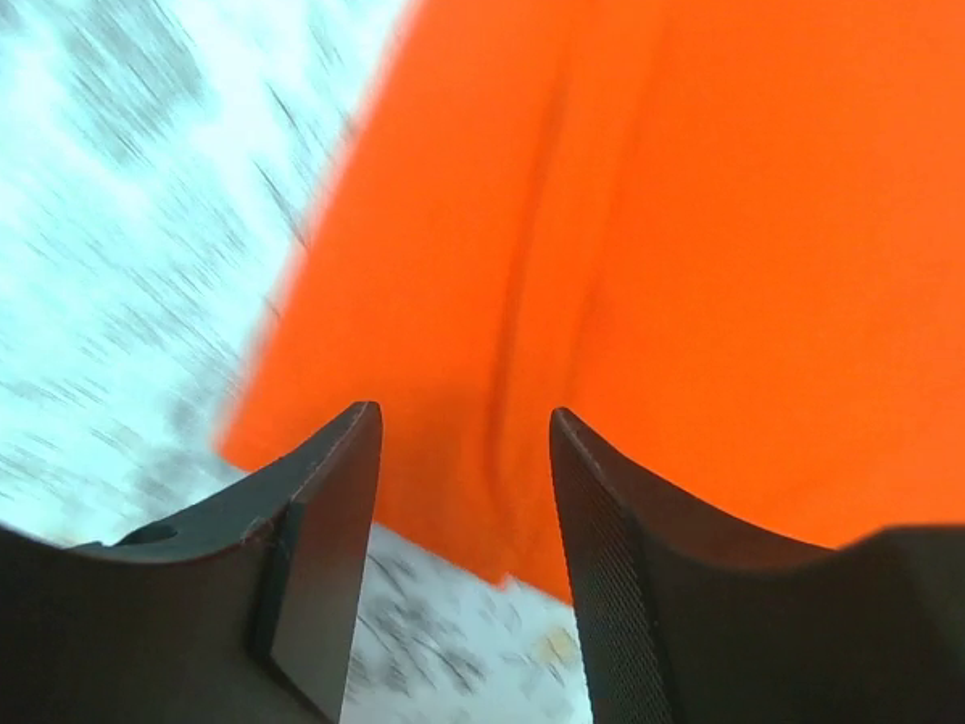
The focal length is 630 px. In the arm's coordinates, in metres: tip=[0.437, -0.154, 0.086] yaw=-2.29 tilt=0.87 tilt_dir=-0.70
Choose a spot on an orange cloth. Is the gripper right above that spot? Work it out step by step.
Orange cloth: at (666, 192)
Going straight down, the gripper lands at: (466, 393)
Error right in the image: about 0.068 m
Error up in the image: about 0.069 m
Image right, in the arm's axes = (cos(yaw), sin(yaw)) = (cos(-2.29), sin(-2.29)) = (-0.659, -0.752)
Image up, in the arm's axes = (-sin(yaw), cos(yaw)) = (0.752, -0.659)
Move = error right * image right + error up * image up = 0.068 * (-0.659, -0.752) + 0.069 * (0.752, -0.659) = (0.007, -0.097) m
Target = tip + move = (0.437, -0.154) + (0.007, -0.097) = (0.444, -0.251) m
Distance to move = sqrt(0.007^2 + (-0.097)^2) = 0.097 m
Lined up (within 0.02 m)? 0.097 >= 0.02, so no
